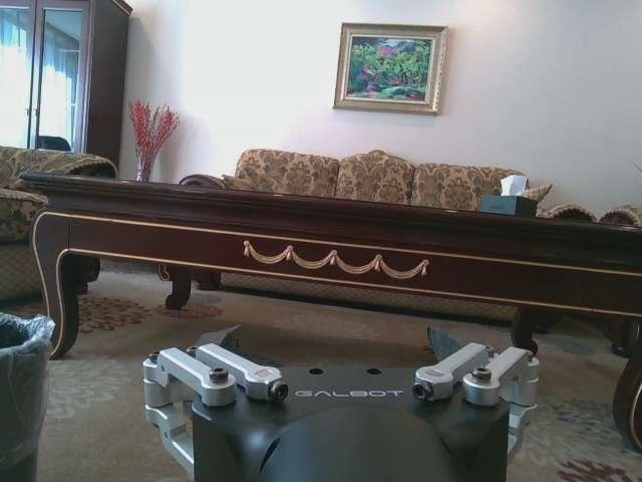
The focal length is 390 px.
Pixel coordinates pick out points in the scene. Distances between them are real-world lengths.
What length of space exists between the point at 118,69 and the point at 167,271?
6.234 ft

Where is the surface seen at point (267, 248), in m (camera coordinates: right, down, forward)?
(-0.122, 0.013, 0.981)

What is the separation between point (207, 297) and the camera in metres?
2.07

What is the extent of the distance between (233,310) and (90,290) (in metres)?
0.75

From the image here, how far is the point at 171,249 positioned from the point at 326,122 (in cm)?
231.9

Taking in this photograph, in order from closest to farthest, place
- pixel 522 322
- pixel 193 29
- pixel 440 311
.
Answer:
1. pixel 522 322
2. pixel 440 311
3. pixel 193 29

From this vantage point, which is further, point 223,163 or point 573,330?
point 223,163

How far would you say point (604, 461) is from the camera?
0.83 metres

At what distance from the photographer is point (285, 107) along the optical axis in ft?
10.22

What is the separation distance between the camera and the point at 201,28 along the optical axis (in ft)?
10.47

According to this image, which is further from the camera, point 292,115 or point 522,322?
point 292,115

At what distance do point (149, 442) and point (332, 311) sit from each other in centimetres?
134.6

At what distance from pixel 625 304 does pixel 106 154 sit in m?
3.38

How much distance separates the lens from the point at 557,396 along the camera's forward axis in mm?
1172

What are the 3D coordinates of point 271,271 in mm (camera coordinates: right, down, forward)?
(-112, 70, 983)

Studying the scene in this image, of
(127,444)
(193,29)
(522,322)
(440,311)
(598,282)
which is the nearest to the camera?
(127,444)

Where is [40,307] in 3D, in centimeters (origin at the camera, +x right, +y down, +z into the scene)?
(-111.5, 26.0, 157.4)

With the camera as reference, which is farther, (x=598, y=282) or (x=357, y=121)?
(x=357, y=121)

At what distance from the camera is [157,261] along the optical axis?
1021mm

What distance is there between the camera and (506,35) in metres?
2.86

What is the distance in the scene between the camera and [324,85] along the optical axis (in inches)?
120.57

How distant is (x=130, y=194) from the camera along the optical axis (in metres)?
1.00

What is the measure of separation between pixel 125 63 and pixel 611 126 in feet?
12.42
